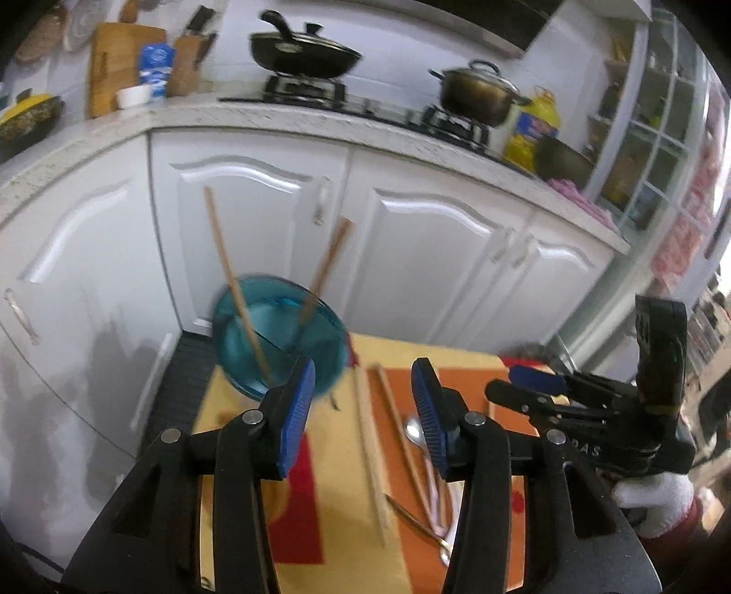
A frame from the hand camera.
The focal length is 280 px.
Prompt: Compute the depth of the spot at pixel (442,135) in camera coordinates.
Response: Roughly 57.5 centimetres.

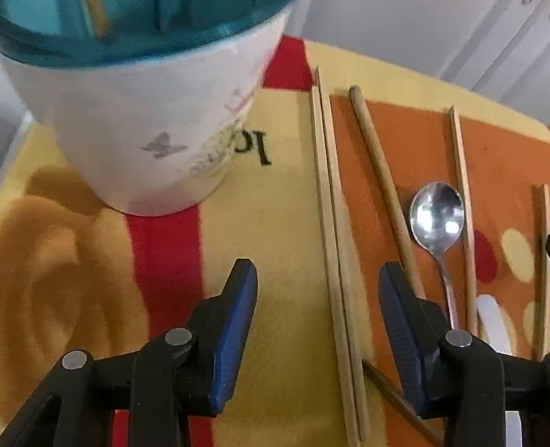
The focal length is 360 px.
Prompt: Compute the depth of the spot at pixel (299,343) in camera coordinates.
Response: Roughly 16.5 centimetres.

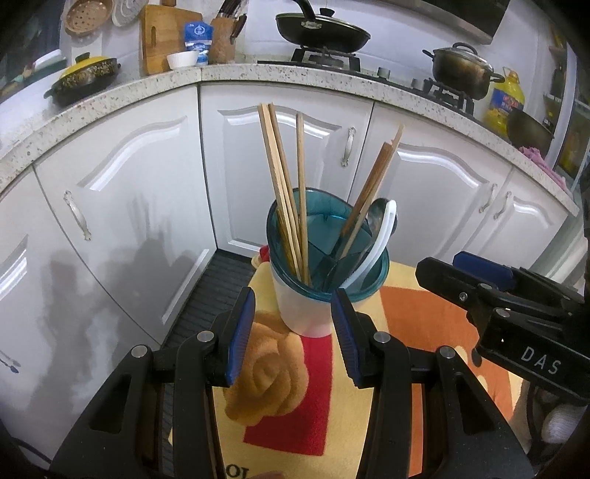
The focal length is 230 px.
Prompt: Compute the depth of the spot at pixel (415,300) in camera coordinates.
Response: Roughly 31.2 centimetres.

